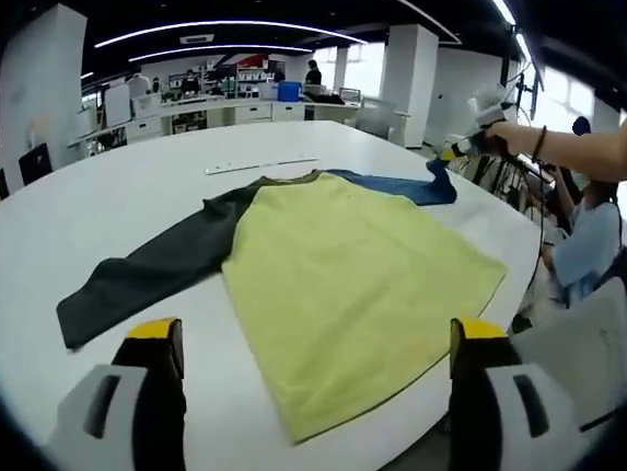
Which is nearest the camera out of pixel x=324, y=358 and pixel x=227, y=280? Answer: pixel x=324, y=358
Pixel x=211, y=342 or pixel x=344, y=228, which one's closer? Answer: pixel x=211, y=342
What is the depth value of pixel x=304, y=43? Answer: 5.068 m
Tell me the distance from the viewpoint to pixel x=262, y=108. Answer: 2.074 m
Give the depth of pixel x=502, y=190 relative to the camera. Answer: 1.457 m
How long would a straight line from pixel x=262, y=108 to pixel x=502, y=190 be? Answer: 2.413 m
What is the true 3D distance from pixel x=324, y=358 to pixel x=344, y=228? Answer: 0.199 m
